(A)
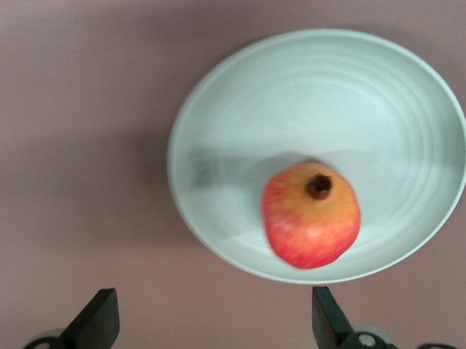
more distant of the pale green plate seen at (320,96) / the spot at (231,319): The spot at (231,319)
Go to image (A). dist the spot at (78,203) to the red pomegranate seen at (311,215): 23.2 cm
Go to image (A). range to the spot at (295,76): 23.4 cm
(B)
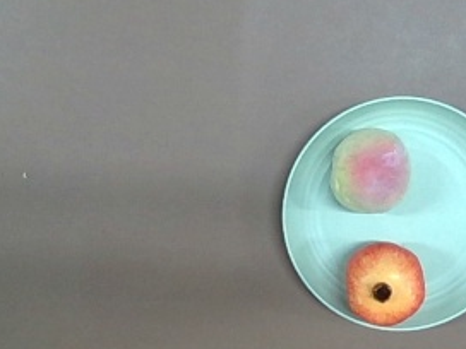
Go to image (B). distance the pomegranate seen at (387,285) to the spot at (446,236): 8.5 cm
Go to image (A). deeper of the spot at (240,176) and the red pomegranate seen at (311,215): The spot at (240,176)
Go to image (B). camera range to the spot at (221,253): 66.1 cm
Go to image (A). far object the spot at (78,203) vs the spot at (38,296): The spot at (38,296)
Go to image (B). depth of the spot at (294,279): 65.3 cm
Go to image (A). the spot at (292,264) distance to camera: 24.8 cm
